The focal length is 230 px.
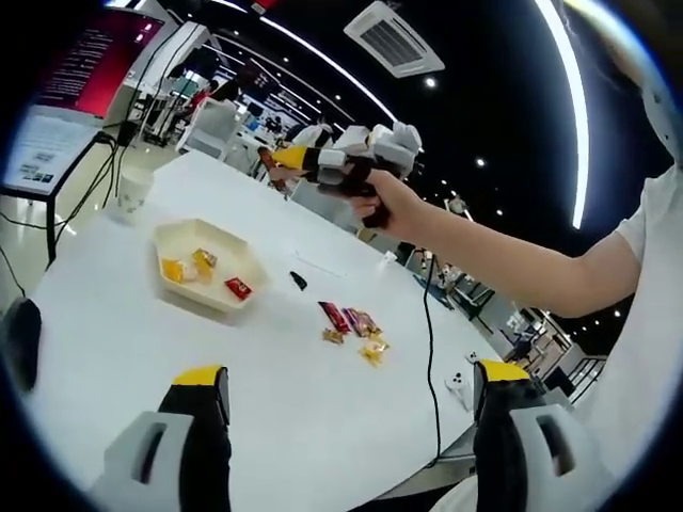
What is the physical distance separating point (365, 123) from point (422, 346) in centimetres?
592.2

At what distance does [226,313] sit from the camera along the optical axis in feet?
0.955

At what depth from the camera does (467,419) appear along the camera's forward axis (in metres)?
0.429

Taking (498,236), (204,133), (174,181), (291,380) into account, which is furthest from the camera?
(204,133)

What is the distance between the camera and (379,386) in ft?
1.227

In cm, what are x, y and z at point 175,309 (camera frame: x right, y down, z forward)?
(-22.4, 6.3, 22.5)

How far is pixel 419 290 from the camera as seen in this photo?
4.544ft

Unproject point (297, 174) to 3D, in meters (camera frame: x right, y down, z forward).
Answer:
(-0.070, -0.122, 0.294)

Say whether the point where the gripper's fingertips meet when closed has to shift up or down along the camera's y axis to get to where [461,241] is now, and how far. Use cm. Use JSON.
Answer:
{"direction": "up", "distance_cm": 7.4}

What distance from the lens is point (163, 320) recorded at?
0.200 metres

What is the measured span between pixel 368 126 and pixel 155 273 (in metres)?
6.132

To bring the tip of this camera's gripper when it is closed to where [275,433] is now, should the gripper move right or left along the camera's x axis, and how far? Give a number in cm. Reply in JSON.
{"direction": "left", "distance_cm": 7.7}

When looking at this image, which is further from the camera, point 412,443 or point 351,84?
point 351,84

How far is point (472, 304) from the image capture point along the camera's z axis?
83.62 inches

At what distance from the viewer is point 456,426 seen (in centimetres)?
38.2

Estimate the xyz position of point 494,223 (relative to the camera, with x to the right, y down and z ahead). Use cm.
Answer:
(365.2, -93.6, 465.9)

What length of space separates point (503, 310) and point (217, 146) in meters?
6.502

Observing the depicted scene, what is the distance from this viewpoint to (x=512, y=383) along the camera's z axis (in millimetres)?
66

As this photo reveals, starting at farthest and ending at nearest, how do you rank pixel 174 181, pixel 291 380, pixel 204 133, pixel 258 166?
pixel 258 166 → pixel 204 133 → pixel 174 181 → pixel 291 380

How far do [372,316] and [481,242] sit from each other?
0.434 m

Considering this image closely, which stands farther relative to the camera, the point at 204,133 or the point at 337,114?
the point at 337,114

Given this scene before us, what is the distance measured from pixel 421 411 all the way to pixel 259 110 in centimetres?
687.6

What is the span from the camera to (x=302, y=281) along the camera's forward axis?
1.654ft

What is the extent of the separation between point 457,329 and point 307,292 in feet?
3.617

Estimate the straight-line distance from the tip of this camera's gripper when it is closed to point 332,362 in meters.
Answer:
0.267

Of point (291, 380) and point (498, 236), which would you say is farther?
point (291, 380)

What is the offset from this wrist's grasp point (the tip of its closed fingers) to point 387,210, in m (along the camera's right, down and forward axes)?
(0.053, -0.114, 0.149)
